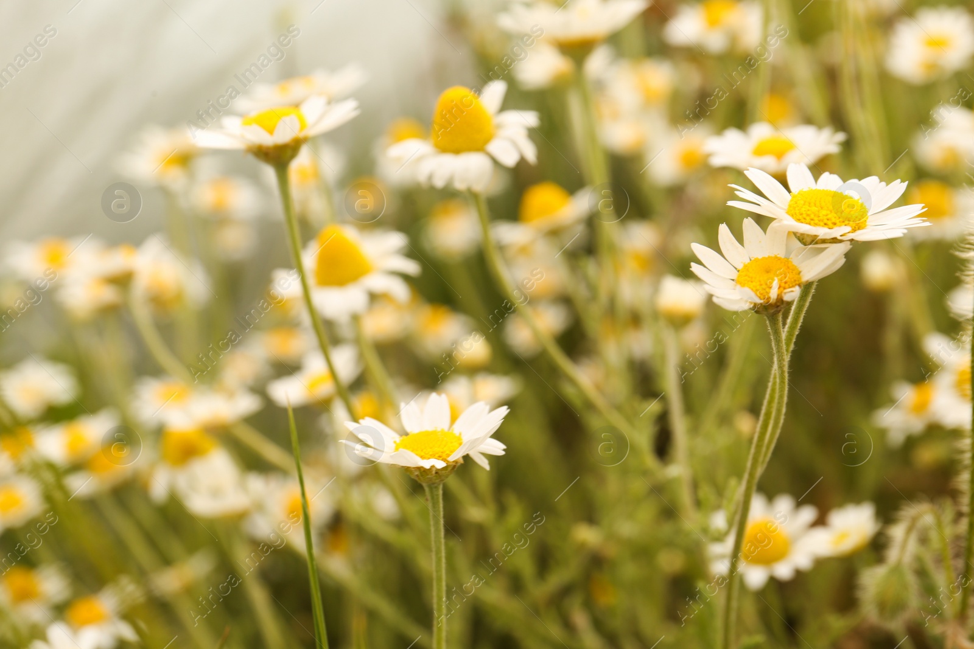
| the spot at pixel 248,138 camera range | 175 mm |
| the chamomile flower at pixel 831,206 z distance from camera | 145 mm |
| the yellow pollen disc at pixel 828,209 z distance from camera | 144 mm |
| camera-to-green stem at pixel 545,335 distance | 215 mm |
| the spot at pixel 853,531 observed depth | 212 mm |
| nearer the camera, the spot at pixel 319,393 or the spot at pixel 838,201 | the spot at pixel 838,201 |
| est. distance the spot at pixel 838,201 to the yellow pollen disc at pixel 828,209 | 3 mm |
